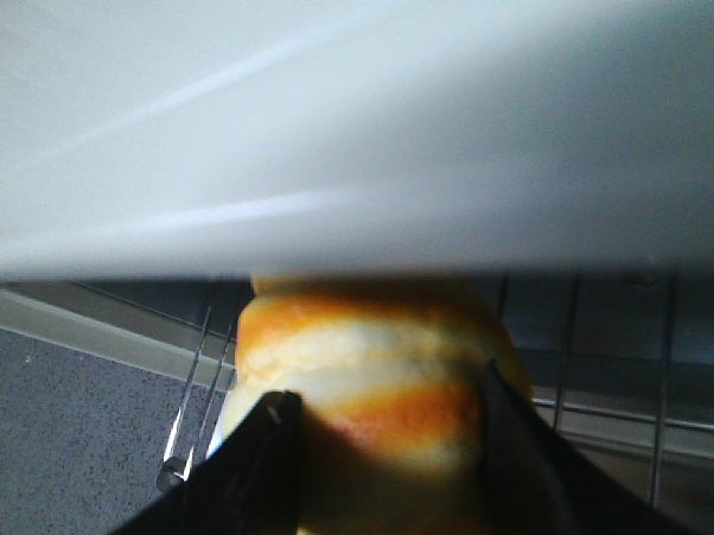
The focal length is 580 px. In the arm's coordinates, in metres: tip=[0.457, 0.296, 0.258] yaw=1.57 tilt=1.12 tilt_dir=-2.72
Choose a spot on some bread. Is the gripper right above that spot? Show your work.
Bread: at (386, 356)
Going straight down, the gripper lands at: (390, 431)
Error right in the image ~ 0.017 m
Error up in the image ~ 0.003 m
Image right, in the arm's axes = (cos(yaw), sin(yaw)) = (cos(1.57), sin(1.57)) = (0.001, 1.000)
Image up, in the arm's axes = (-sin(yaw), cos(yaw)) = (-1.000, 0.001)
Move = error right * image right + error up * image up = 0.017 * (0.001, 1.000) + 0.003 * (-1.000, 0.001) = (-0.003, 0.017) m
Goal = tip + move = (0.457, 0.296) + (-0.003, 0.017) = (0.454, 0.313) m
Length of the move = sqrt((-0.003)**2 + 0.017**2) = 0.017 m
Lined up (within 0.02 m)? 0.017 < 0.02, so yes
